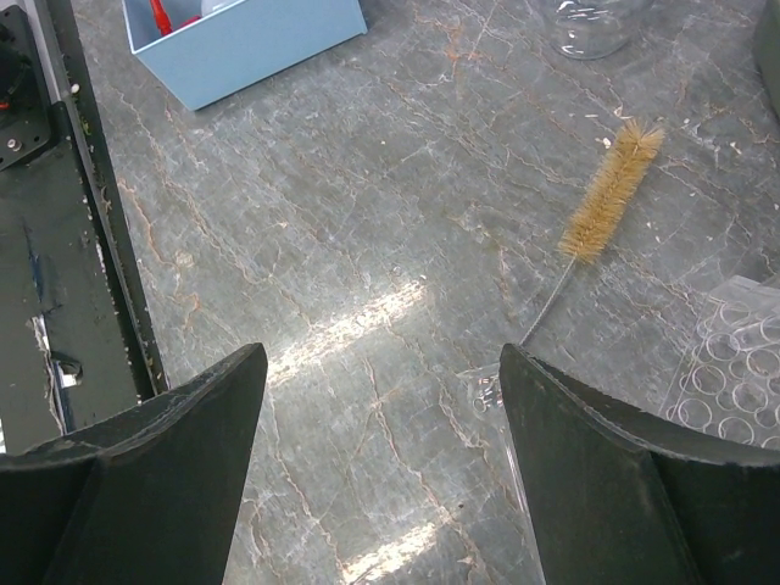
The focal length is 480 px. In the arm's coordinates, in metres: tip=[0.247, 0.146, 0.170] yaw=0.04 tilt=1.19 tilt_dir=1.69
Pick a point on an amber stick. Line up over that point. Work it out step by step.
Amber stick: pixel (609, 193)
Where the gripper would land: (435, 405)
Offset right in the image: about 0.115 m
Offset up in the image: about 0.122 m
Image right, in the arm's axes = (cos(yaw), sin(yaw)) = (cos(0.04), sin(0.04)) = (0.999, 0.040)
Image up, in the arm's axes = (-sin(yaw), cos(yaw)) = (-0.040, 0.999)
Move = offset right * image right + offset up * image up = 0.115 * (0.999, 0.040) + 0.122 * (-0.040, 0.999) = (0.110, 0.126) m
New position = tip + move = (0.247, 0.146) + (0.110, 0.126) = (0.357, 0.272) m
Distance to move = sqrt(0.110^2 + 0.126^2) = 0.167 m
Lined up already (within 0.02 m)? 0.167 >= 0.02, so no
